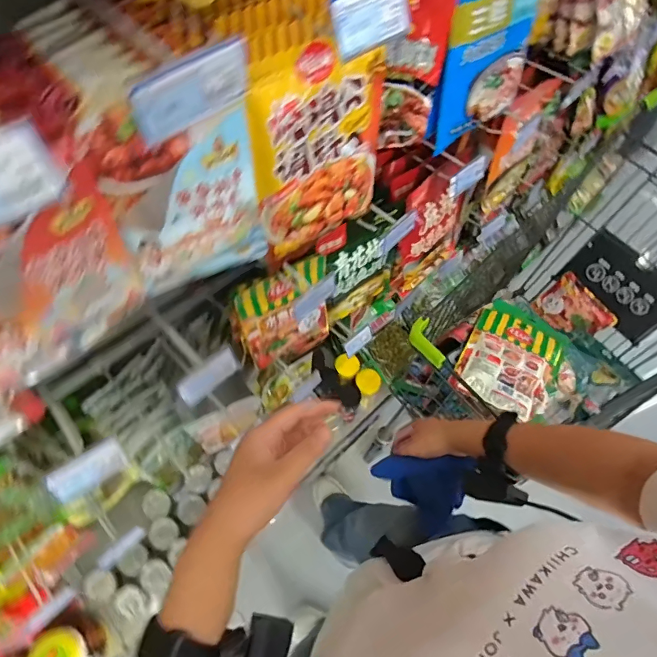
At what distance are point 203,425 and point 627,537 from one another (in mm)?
872

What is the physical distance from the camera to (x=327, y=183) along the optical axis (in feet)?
1.64

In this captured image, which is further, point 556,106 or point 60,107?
point 556,106

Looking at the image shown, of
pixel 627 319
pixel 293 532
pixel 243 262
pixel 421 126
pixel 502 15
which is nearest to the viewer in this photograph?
pixel 243 262

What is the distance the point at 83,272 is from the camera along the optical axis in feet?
1.21

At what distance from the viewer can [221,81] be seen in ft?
0.95

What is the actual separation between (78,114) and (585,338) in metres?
1.15

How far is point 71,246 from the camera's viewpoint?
349 millimetres

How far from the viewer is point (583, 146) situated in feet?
5.08

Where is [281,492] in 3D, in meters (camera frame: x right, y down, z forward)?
(-0.036, 0.125, 0.335)

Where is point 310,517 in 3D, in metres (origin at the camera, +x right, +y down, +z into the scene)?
(-0.055, 0.567, 1.318)

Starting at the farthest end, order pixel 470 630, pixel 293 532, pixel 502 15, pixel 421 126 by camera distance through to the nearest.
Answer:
pixel 293 532
pixel 421 126
pixel 502 15
pixel 470 630

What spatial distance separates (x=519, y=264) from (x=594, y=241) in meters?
0.59

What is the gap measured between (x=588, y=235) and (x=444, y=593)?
3.350ft

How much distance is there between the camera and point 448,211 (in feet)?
2.94

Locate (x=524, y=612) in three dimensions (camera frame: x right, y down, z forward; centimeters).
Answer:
(8.9, 12.9, 19.9)

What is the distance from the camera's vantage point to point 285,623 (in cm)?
31.0

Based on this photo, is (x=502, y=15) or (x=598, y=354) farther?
(x=598, y=354)

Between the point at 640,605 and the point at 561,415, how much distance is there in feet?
3.18

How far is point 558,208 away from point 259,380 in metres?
1.38

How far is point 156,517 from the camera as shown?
1.03m

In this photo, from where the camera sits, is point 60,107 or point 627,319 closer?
point 60,107

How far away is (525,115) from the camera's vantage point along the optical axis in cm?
104.2
